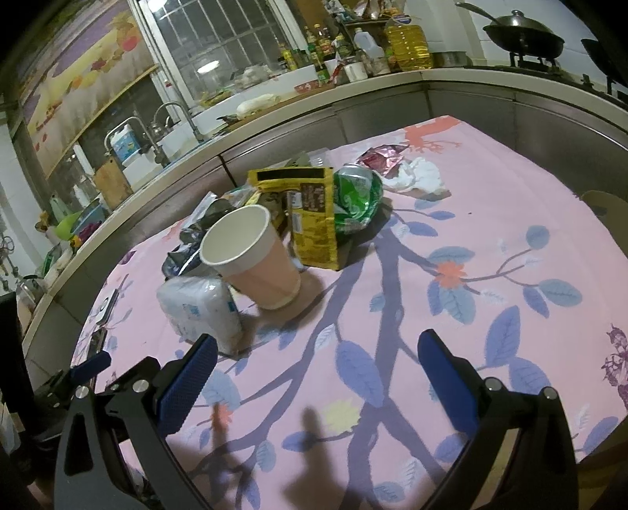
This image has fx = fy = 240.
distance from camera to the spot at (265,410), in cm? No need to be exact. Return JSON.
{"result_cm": 16}

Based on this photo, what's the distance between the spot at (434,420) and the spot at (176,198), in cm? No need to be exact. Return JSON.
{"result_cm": 79}

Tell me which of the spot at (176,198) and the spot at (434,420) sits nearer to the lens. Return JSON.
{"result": "spot at (434,420)"}

